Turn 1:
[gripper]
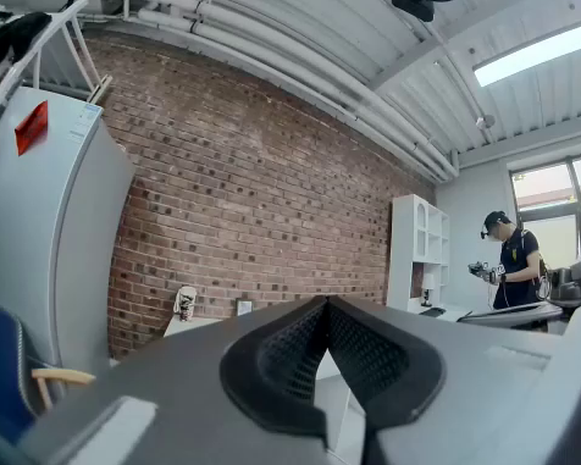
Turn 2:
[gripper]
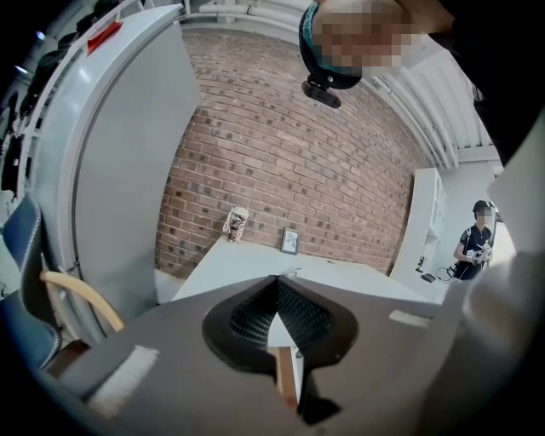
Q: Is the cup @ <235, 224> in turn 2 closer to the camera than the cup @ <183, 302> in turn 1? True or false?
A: true
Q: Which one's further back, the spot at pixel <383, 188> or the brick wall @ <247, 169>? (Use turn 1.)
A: the spot at pixel <383, 188>
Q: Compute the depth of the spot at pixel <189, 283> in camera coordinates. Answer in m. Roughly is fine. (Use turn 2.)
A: approximately 0.3 metres
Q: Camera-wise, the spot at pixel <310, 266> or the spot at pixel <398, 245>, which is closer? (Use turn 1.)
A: the spot at pixel <310, 266>
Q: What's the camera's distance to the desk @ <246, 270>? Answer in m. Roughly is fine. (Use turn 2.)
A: approximately 0.4 metres
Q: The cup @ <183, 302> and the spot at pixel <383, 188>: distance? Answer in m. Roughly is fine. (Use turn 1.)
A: approximately 1.9 metres
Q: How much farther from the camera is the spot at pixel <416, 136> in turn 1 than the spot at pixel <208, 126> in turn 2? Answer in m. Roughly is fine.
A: 0.8 metres
